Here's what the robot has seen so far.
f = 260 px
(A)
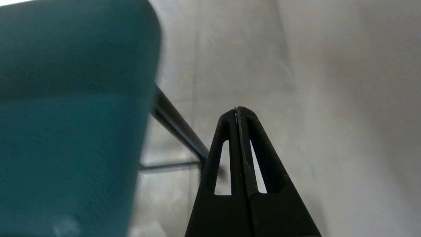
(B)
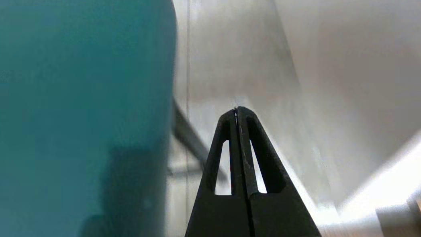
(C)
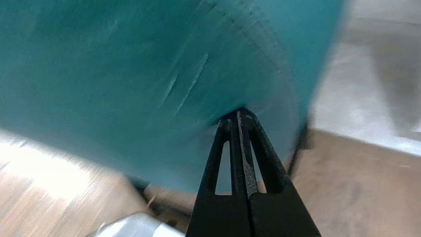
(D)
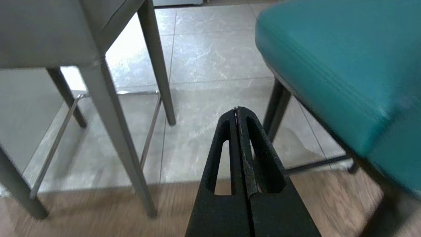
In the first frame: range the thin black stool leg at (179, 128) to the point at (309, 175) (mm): 446
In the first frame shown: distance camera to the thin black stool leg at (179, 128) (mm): 491
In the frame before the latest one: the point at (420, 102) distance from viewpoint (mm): 712
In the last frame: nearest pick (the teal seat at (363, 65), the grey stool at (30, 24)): teal seat
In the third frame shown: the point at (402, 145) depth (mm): 785
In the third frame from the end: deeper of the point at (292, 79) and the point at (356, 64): point at (292, 79)
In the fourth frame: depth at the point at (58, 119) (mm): 1150
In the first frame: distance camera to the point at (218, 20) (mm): 1216
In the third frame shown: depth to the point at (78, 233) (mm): 844
